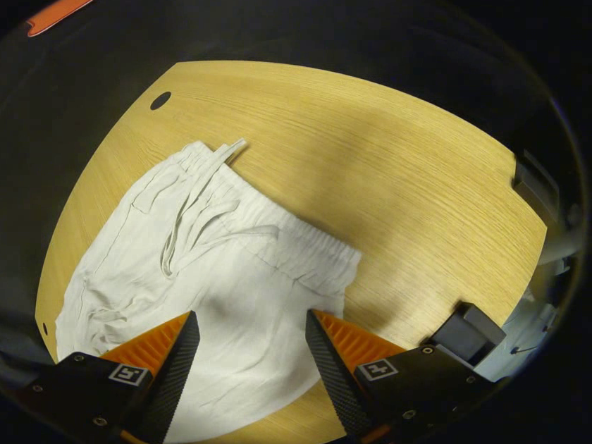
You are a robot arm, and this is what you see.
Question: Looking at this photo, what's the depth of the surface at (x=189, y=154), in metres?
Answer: ~0.220 m

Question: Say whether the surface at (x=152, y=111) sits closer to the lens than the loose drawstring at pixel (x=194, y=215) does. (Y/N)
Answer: N

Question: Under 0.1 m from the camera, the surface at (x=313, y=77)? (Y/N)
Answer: N

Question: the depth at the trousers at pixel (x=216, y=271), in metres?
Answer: ~0.164 m

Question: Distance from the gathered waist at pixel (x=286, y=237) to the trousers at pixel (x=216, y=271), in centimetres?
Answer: ~6.4 cm

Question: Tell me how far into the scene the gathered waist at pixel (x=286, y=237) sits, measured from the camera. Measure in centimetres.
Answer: ~16.0 cm

